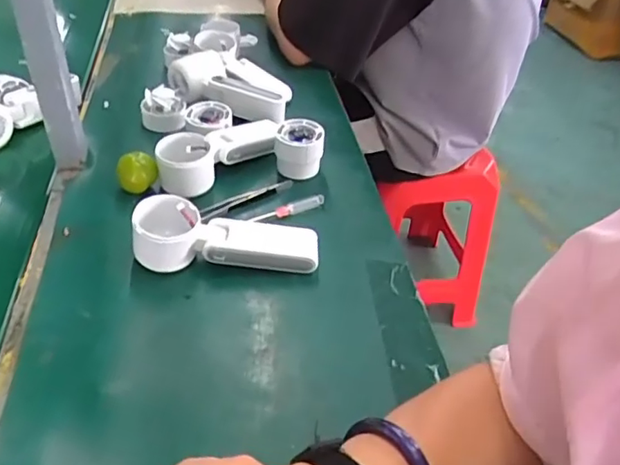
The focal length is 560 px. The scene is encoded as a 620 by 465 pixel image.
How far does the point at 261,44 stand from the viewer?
876mm

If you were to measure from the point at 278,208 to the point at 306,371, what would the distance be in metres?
0.198

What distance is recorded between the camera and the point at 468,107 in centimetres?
103.0

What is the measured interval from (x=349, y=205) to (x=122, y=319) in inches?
10.27

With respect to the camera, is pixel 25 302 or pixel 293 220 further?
pixel 293 220

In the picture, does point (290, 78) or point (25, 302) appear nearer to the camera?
point (25, 302)

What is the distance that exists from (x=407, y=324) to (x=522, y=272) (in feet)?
4.047

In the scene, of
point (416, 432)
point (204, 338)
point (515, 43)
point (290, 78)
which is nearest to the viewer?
point (416, 432)

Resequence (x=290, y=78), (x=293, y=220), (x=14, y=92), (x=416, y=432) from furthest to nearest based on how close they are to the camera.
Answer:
(x=290, y=78) > (x=14, y=92) > (x=293, y=220) > (x=416, y=432)

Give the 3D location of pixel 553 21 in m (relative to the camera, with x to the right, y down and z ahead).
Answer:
(1.028, -0.895, 2.379)

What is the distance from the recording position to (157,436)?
0.394m

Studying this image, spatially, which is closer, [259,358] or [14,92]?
[259,358]

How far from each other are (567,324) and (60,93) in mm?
518

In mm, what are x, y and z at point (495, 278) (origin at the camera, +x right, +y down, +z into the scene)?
(530, 132, 1607)

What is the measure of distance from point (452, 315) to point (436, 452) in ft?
3.550

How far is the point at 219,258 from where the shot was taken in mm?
500

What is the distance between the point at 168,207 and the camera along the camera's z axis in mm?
504

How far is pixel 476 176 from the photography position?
1158mm

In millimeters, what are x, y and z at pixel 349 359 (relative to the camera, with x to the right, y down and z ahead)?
(31, 103, 450)

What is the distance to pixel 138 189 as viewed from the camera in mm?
576

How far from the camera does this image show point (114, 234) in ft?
1.760

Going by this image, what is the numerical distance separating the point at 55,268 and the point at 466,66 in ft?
2.453

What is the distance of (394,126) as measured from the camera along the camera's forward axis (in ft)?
3.392
